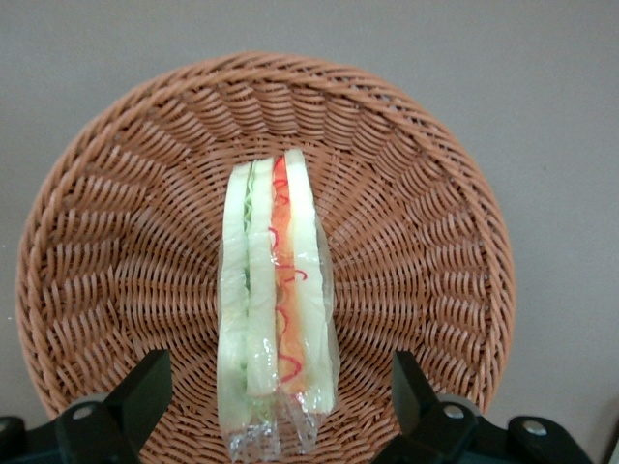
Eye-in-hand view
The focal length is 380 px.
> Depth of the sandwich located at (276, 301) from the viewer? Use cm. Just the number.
15.8
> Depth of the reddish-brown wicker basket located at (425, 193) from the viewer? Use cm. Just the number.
23.9
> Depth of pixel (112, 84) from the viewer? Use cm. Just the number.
25.6
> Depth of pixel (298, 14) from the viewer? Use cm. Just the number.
25.6
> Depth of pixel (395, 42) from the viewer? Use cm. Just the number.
25.9
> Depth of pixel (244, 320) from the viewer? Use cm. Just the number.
15.8
